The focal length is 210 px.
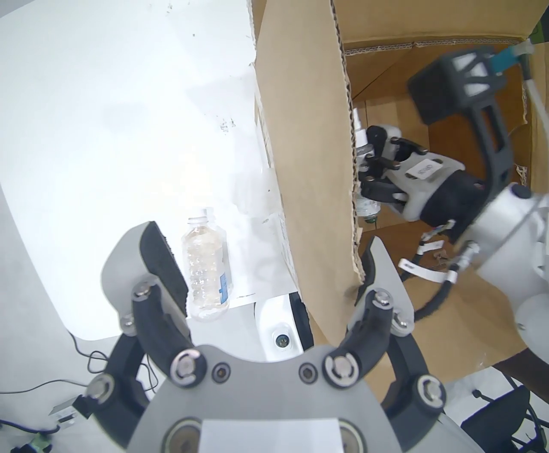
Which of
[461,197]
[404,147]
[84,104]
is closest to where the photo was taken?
[461,197]

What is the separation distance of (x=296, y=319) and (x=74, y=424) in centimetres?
155.7

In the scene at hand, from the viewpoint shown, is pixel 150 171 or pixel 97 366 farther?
pixel 97 366

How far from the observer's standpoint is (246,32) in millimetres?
304

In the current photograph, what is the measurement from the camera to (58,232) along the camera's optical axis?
33.6 centimetres

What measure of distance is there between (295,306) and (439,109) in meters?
0.698

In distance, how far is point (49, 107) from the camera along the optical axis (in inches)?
11.74

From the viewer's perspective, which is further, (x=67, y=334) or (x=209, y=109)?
(x=67, y=334)

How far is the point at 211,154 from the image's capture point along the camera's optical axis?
1.095 ft

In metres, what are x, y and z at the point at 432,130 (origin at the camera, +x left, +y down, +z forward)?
(-0.286, -0.169, 0.335)

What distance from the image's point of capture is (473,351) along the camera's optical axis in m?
0.231

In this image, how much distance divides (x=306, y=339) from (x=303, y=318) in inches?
3.08

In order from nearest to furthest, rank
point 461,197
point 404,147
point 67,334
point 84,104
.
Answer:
point 461,197 → point 404,147 → point 84,104 → point 67,334

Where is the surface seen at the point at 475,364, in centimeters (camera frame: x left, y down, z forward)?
(-26.3, 17.2, 23.1)

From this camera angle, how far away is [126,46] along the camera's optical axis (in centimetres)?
29.3

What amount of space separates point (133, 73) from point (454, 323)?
0.570 m

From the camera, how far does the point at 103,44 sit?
0.949 ft

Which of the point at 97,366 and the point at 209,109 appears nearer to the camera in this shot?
the point at 209,109

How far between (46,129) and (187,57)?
10.22 inches

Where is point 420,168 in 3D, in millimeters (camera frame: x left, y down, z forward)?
(-150, -59, 194)

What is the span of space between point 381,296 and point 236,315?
1.038 meters

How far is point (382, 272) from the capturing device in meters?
0.100

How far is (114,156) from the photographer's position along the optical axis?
1.056 feet
